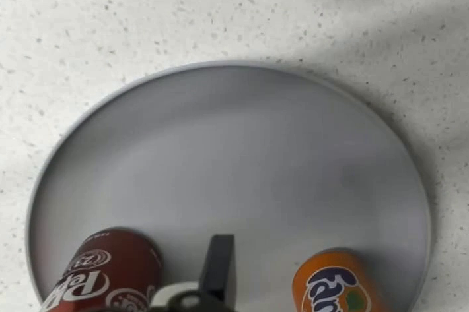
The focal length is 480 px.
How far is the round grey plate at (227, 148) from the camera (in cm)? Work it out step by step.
Real size: about 24.5 cm
Edge pixels: (45, 166), (429, 221)
Apparent size = sqrt((429 - 45)^2 + (221 - 166)^2) = 388 px
Depth = focal length * real size / apparent size = 480 * 24.5 / 388 = 30.3 cm
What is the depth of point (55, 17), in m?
0.27
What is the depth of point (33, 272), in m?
0.31
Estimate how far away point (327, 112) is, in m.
0.29
